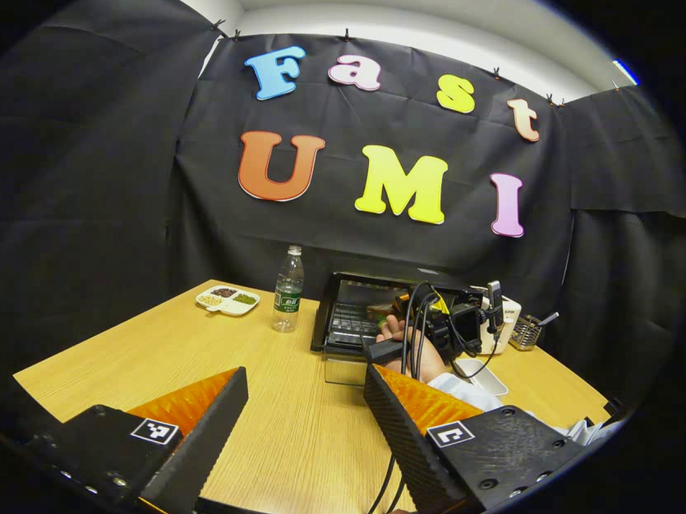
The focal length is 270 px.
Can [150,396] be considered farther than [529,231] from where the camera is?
No

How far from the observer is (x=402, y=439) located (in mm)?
79

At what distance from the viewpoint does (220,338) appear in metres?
0.454

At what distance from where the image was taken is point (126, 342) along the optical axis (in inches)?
12.72

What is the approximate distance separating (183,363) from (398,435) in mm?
395

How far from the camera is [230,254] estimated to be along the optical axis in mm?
853

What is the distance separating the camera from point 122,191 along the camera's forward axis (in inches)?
21.75

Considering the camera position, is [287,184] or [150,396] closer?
[150,396]

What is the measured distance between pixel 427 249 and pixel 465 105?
2.521 ft

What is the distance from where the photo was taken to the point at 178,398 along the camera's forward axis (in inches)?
3.40

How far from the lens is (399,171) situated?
2.976 feet

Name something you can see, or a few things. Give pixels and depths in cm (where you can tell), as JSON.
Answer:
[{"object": "wooden table", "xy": [283, 417], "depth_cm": 28.4}, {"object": "water bottle", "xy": [287, 289]}, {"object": "utensil holder", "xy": [528, 331], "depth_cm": 58.5}, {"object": "divided white dish", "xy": [228, 299], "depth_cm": 61.7}]

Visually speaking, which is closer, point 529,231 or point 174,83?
point 174,83

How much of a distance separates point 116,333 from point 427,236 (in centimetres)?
96.3

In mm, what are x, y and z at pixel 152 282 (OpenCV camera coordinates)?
(-665, 104, 742)

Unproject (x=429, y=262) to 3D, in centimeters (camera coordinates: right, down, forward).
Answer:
(31.2, 2.1, 91.0)

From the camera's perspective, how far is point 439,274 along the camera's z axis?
62.8 cm

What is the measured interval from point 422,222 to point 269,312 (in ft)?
2.055
